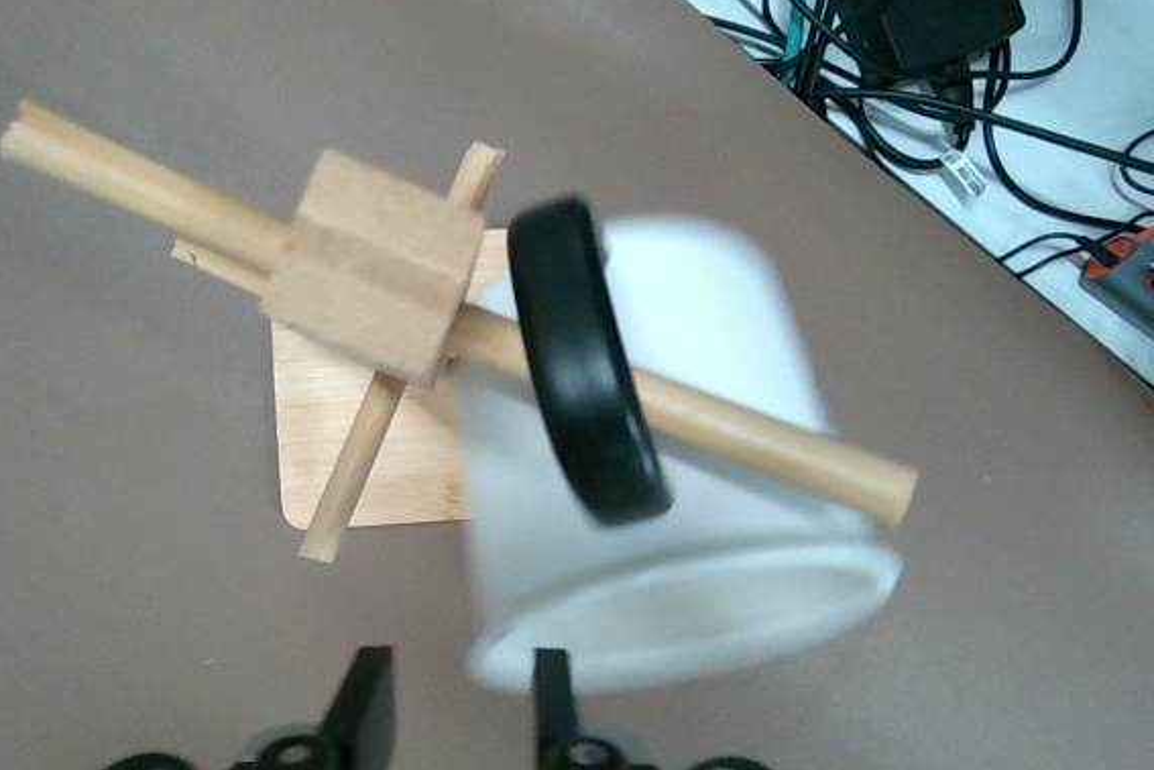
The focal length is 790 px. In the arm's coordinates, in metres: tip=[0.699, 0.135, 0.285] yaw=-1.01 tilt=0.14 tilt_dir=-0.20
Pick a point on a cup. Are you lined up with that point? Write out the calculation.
Cup: at (654, 577)
Going straight down, the gripper lands at: (443, 540)
Gap right in the picture: about 0.036 m
Gap up in the picture: about 0.032 m, after correcting for the viewing angle (in raw pixels, the point is below the landing spot)
Picture right, in the arm's axes = (cos(yaw), sin(yaw)) = (cos(-1.01), sin(-1.01)) = (0.532, -0.847)
Picture up, in the arm's axes = (-sin(yaw), cos(yaw)) = (0.847, 0.532)
Move = gap right * picture right + gap up * picture up = 0.036 * (0.532, -0.847) + 0.032 * (0.847, 0.532) = (0.046, -0.013) m
New position = tip + move = (0.699, 0.135) + (0.046, -0.013) = (0.745, 0.122) m
Distance to move = sqrt(0.046^2 + (-0.013)^2) = 0.048 m
Lined up (within 0.02 m)? 0.048 >= 0.02, so no
